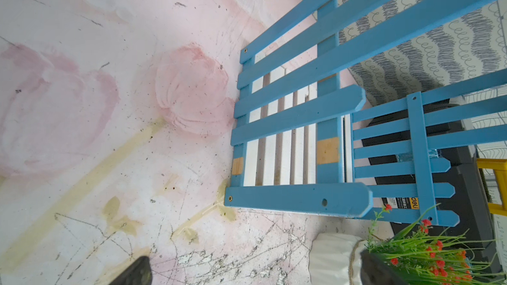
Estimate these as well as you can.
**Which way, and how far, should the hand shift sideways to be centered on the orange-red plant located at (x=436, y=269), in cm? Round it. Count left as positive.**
-21

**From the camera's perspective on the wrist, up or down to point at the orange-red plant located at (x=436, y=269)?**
down

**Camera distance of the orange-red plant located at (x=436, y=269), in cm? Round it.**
25

